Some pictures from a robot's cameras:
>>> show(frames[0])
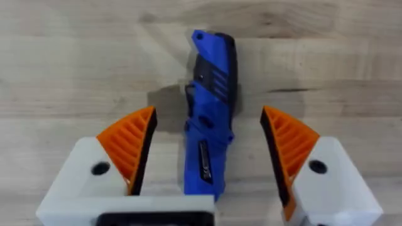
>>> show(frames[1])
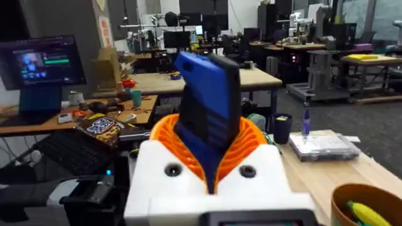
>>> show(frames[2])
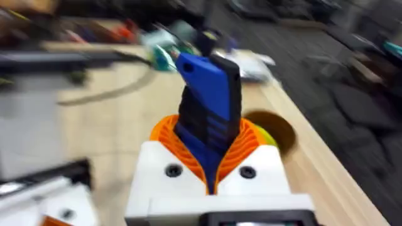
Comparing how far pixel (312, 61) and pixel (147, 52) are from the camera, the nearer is pixel (147, 52).
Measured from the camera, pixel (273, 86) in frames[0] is 11 inches away.
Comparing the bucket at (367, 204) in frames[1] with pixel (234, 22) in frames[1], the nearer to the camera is the bucket at (367, 204) in frames[1].
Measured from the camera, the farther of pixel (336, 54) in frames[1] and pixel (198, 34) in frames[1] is pixel (198, 34) in frames[1].
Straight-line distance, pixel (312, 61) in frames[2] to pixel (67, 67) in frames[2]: 124 inches.
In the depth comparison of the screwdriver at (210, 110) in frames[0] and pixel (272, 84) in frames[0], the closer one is the screwdriver at (210, 110) in frames[0].
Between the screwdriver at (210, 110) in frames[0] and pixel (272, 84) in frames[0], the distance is 4 inches.
